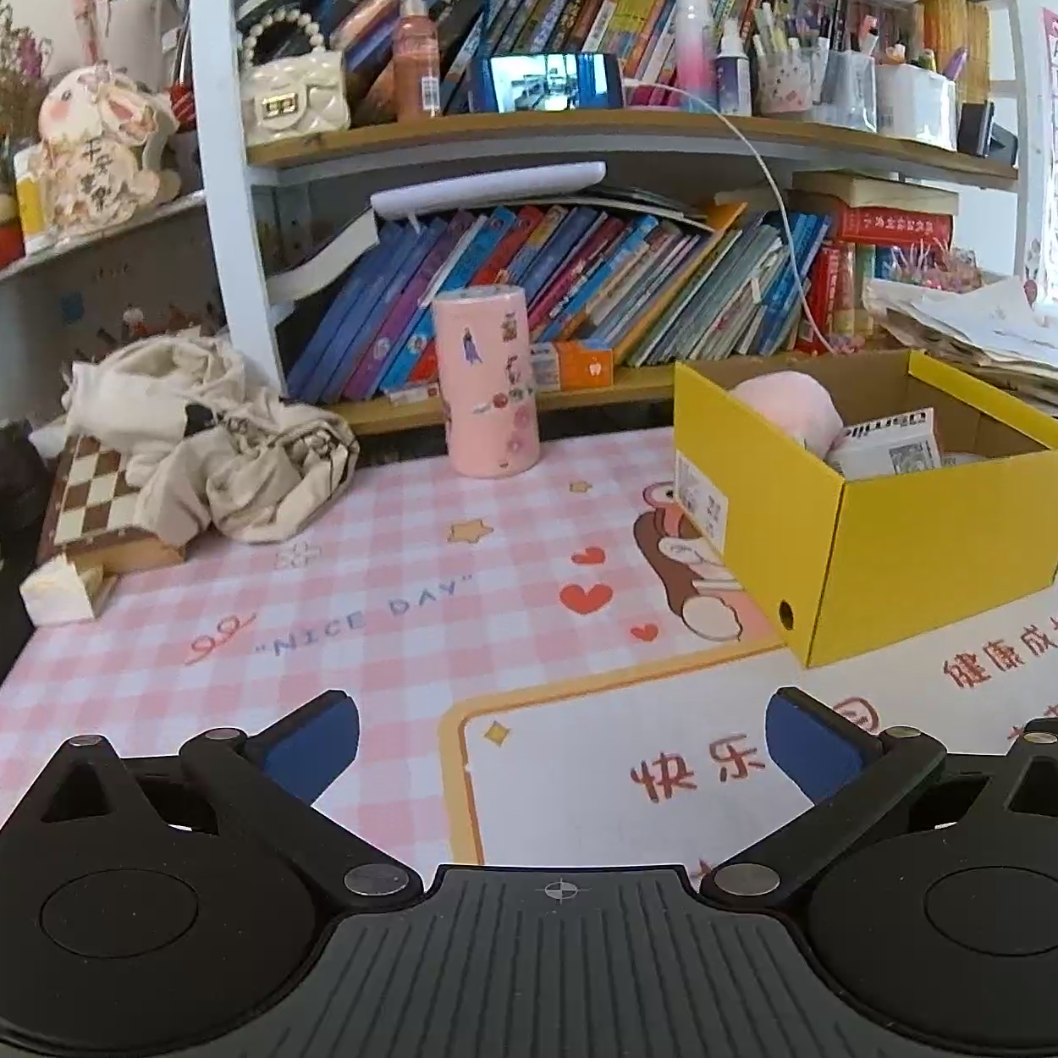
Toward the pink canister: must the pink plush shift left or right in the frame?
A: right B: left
B
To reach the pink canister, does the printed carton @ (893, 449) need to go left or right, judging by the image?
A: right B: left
B
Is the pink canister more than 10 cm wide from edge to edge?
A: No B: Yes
A
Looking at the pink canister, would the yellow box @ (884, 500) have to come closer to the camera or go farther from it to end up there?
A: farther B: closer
A
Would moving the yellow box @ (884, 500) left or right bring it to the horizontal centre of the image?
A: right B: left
B
